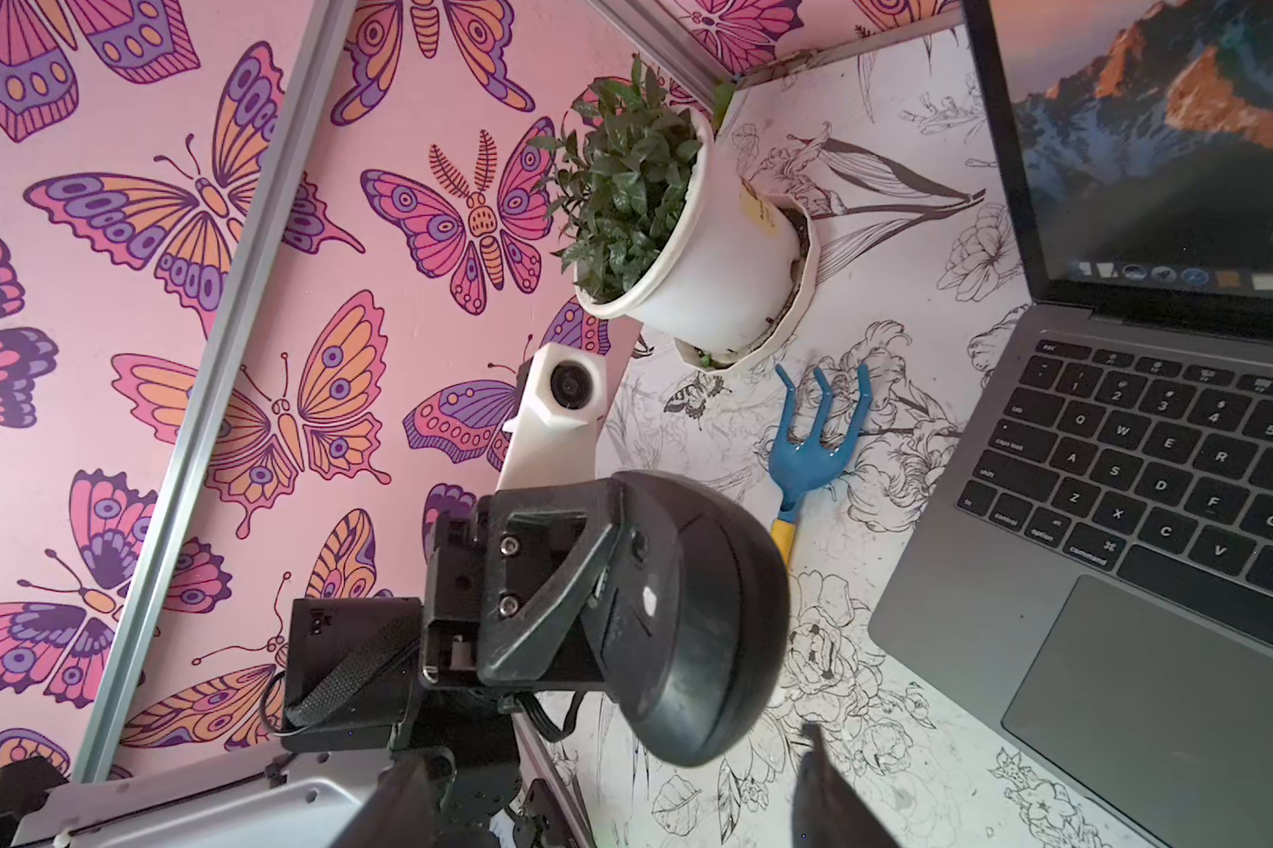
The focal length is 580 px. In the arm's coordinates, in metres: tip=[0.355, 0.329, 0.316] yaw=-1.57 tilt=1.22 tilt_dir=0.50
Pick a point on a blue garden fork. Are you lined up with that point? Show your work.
Blue garden fork: pixel (808, 467)
Spot straight below the gripper: (1145, 804)
Error right in the picture: about -0.130 m
Error up in the picture: about 0.209 m
Picture right, in the arm's axes = (cos(yaw), sin(yaw)) = (cos(-1.57), sin(-1.57)) = (0.001, -1.000)
Picture up, in the arm's axes = (-sin(yaw), cos(yaw)) = (1.000, 0.001)
Move = error right * picture right + error up * picture up = -0.130 * (0.001, -1.000) + 0.209 * (1.000, 0.001) = (0.209, 0.130) m
Goal = tip + move = (0.355, 0.329) + (0.209, 0.130) = (0.564, 0.459) m
Distance to move = sqrt(0.209^2 + 0.130^2) = 0.246 m
Lined up (within 0.02 m)? 0.246 >= 0.02, so no
